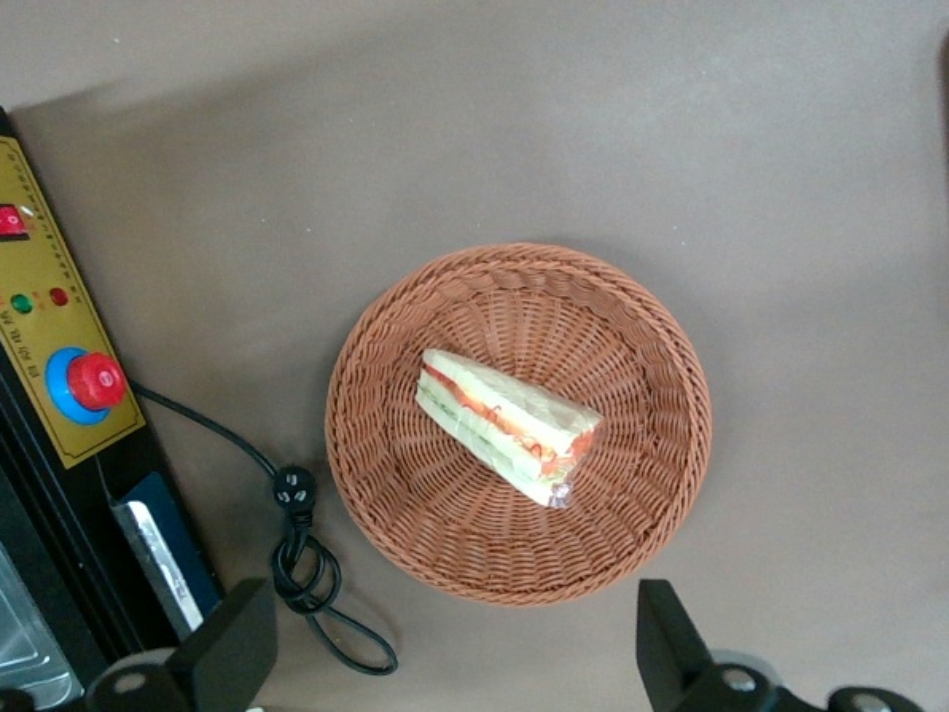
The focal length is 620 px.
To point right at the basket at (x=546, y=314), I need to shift 4 cm right and 6 cm up.
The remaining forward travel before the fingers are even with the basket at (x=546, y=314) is 33 cm.
